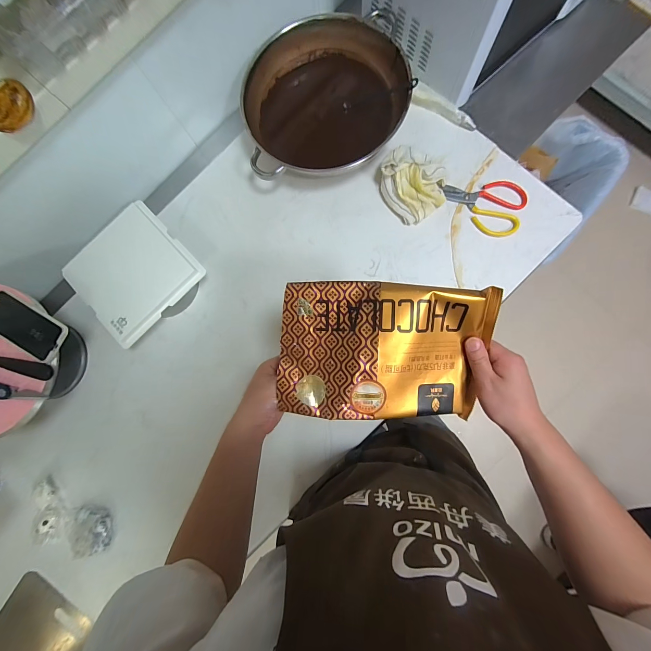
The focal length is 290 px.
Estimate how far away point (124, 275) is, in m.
0.62
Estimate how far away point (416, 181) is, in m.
0.60
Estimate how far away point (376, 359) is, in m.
0.35
